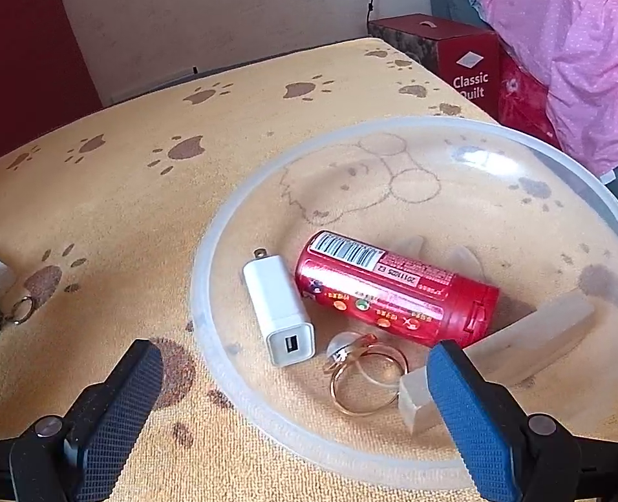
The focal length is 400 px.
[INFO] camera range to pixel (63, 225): 30.3 centimeters
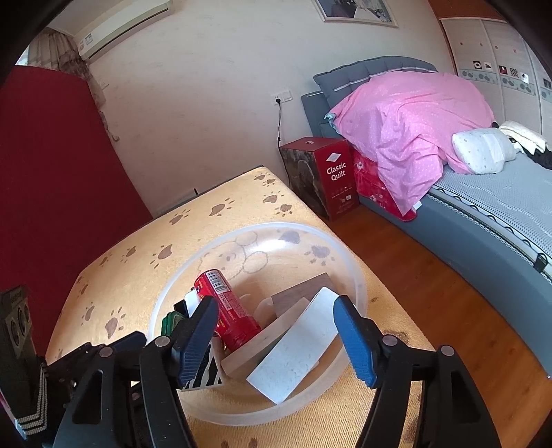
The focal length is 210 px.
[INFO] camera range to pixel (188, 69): 110.8 centimeters
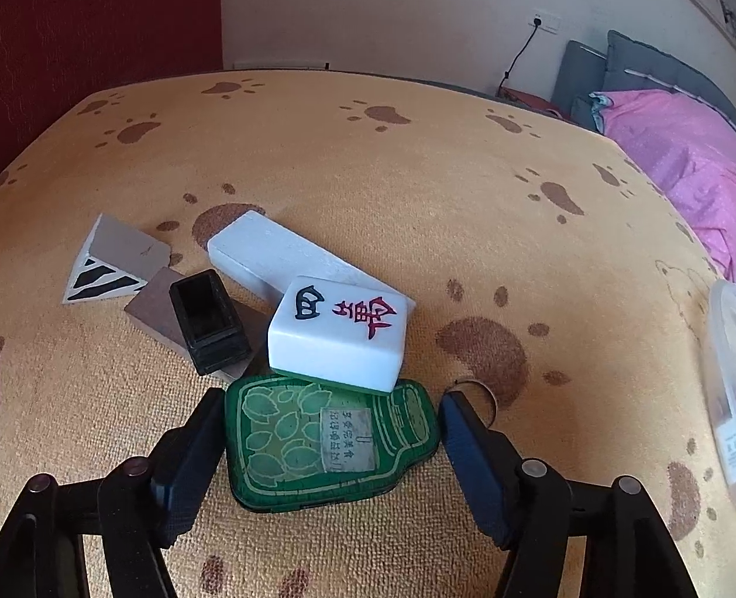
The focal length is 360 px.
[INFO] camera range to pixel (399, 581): 8.9 centimeters
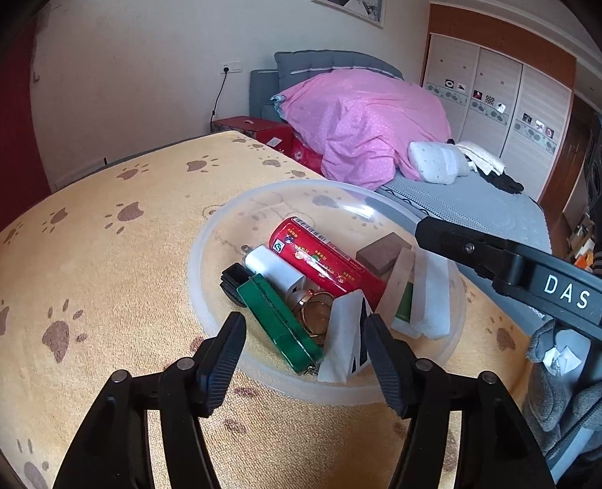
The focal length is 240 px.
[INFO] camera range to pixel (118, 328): 14.0 centimeters
